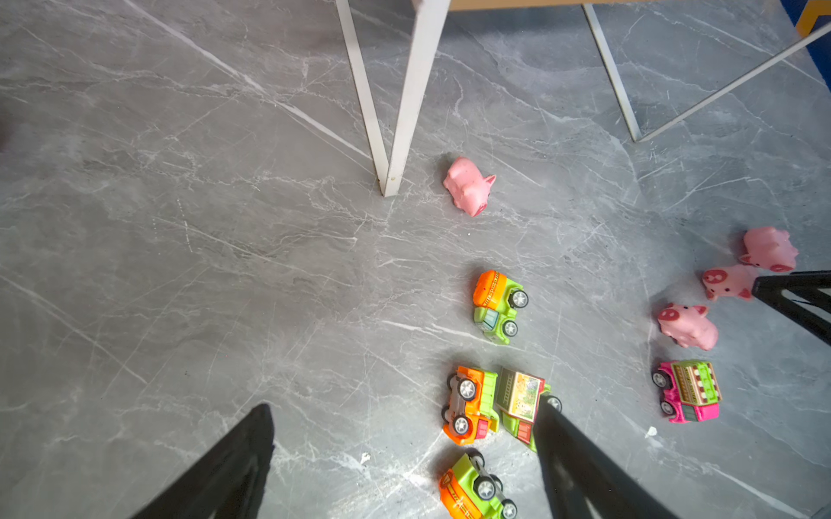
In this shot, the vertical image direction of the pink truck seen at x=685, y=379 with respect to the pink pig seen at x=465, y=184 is down.
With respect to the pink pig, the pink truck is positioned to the right in the frame.
